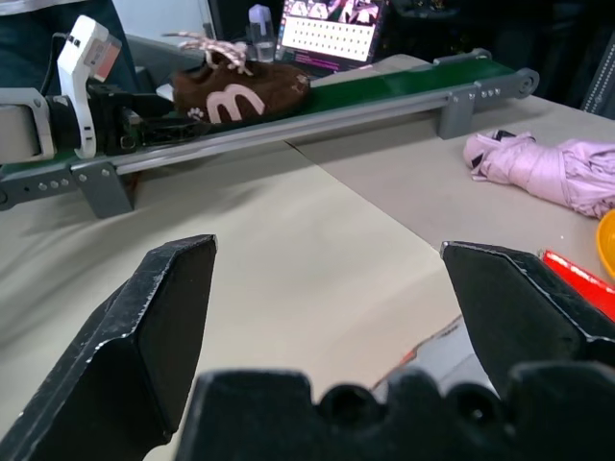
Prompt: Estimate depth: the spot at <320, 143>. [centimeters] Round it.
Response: ~53 centimeters

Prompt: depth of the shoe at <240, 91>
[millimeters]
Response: ~408 millimeters

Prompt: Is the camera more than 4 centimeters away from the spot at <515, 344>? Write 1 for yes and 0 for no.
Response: 1

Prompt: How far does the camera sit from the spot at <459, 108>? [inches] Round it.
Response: ~19 inches

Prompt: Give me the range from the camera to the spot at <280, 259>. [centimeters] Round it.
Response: ~37 centimeters

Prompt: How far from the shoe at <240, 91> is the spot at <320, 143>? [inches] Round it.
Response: ~6 inches

